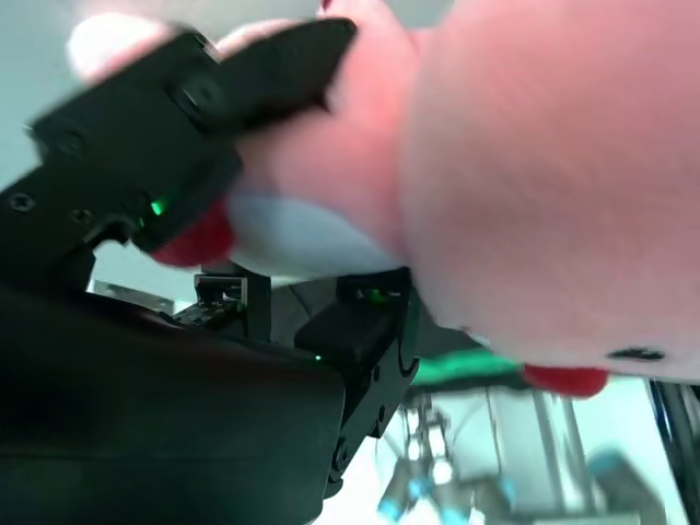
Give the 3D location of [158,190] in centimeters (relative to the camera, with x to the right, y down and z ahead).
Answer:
(-3.0, -1.2, 6.6)

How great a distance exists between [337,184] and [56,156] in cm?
4.2

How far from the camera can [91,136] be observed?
61 millimetres

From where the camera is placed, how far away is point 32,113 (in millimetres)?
191

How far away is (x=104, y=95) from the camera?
2.42 inches

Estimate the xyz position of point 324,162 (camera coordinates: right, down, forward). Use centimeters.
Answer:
(-0.5, -1.8, 7.7)

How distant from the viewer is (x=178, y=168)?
6.7 cm

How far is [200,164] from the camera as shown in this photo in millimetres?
70

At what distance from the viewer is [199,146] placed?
0.069 m

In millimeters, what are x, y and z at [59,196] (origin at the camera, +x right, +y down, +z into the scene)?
(-41, -10, 60)

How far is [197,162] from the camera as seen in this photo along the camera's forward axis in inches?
2.72

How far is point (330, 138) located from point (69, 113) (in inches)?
1.55

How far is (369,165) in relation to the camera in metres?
0.076

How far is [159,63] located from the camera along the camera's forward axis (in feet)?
0.216
